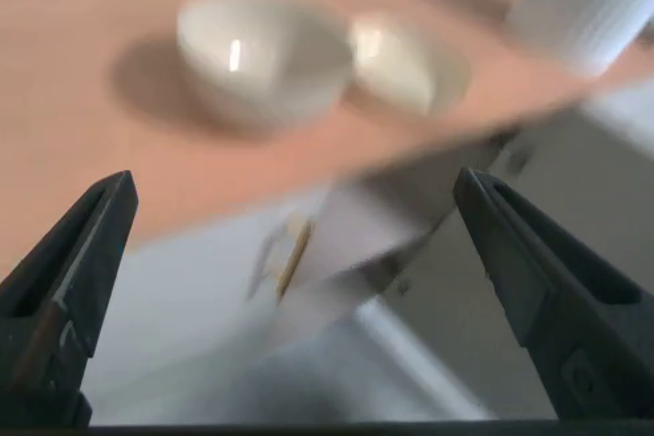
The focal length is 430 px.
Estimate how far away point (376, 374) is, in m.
1.041
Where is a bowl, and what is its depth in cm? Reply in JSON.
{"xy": [265, 51], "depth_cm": 40.6}
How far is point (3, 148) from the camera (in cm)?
29.8
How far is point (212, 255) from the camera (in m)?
0.378
